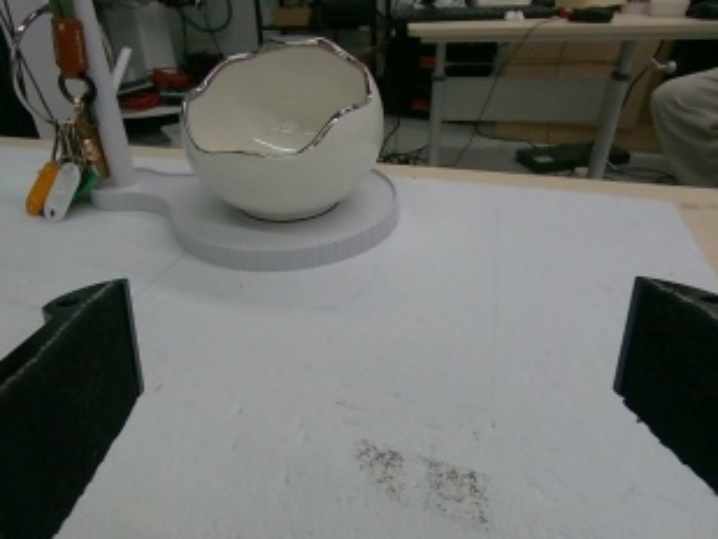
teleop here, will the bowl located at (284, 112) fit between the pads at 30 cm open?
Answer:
yes
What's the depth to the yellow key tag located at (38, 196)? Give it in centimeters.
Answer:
about 39.8 cm
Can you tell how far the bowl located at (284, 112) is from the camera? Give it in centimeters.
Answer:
about 38.3 cm
